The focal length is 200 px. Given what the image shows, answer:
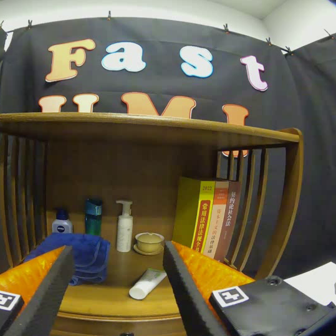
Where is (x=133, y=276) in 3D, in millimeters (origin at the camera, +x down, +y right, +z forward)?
(325, -72, 463)

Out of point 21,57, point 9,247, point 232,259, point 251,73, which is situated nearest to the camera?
point 9,247

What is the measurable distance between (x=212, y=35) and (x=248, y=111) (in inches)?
24.52

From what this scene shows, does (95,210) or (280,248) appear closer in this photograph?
(280,248)

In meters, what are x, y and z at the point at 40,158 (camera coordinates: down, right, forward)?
(-0.033, -0.379, 0.527)

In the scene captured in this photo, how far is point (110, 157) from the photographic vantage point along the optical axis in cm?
62.0

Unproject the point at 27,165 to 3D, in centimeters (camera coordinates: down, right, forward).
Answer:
(-0.6, -34.4, 42.1)

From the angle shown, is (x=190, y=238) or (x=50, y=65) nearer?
(x=190, y=238)

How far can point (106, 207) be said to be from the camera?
618mm

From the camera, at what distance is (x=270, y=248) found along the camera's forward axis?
379mm

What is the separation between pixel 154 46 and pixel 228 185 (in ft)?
3.333

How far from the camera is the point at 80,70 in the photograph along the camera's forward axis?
94.0cm

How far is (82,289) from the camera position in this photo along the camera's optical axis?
35.3 centimetres

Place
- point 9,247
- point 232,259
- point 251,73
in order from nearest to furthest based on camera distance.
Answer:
1. point 9,247
2. point 232,259
3. point 251,73

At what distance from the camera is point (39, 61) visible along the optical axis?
0.860 m

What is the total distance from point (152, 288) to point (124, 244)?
0.242 metres

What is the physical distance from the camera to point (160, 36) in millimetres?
1008

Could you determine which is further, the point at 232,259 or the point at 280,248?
the point at 232,259

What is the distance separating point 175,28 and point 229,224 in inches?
50.54

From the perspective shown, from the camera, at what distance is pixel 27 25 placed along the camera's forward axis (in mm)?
779

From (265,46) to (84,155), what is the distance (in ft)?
4.892

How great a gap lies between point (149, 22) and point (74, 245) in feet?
4.691

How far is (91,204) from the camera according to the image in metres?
0.560
